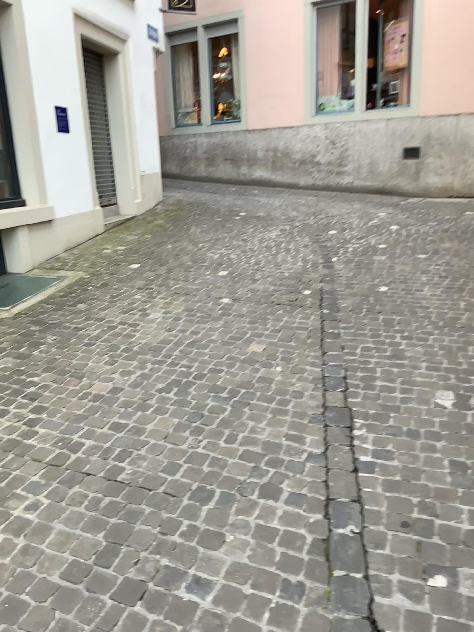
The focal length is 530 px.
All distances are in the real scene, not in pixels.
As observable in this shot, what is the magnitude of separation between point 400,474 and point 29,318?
302cm

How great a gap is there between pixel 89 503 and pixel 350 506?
41.5 inches

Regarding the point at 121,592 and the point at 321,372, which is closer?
the point at 121,592

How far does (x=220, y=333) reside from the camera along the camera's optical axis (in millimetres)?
3766

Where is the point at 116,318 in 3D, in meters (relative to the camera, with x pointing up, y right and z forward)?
(-0.07, -0.93, 4.07)

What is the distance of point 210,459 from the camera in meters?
2.41

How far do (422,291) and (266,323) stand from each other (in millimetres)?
1431

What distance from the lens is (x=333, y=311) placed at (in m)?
4.14

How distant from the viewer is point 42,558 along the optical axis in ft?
6.15

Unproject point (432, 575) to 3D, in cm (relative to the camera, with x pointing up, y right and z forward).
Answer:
(-89, 66, 177)

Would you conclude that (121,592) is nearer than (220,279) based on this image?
Yes

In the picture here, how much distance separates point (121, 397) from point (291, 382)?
0.98 m

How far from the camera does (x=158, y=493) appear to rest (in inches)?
86.0

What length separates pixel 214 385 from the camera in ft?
10.0

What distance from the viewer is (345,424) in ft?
8.72

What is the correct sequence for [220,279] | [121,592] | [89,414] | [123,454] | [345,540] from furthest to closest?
[220,279]
[89,414]
[123,454]
[345,540]
[121,592]

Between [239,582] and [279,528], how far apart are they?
0.29 metres

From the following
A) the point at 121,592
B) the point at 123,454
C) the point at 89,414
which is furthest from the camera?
the point at 89,414

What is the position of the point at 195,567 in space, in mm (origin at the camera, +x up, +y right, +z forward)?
(-902, -143, 1834)

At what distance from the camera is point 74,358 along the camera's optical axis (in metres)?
3.42

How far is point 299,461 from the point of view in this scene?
7.86ft

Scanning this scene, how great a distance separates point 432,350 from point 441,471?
4.13 ft

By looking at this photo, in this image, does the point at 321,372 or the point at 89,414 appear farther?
the point at 321,372
